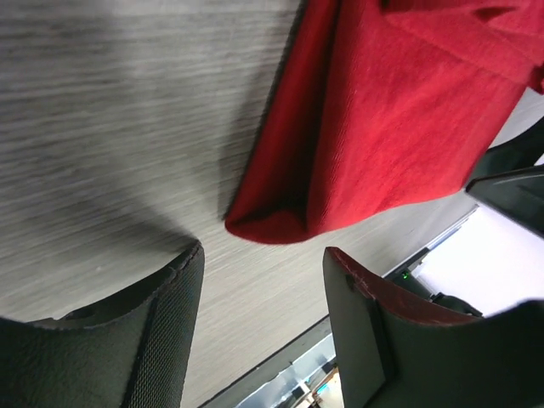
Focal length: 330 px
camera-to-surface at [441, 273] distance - 884 mm
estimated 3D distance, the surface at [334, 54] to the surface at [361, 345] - 88 mm
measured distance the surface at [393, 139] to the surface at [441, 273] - 850 mm
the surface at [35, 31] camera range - 63 mm
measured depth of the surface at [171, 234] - 132 mm
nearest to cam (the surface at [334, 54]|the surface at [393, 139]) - the surface at [334, 54]
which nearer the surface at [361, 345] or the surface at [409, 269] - the surface at [361, 345]
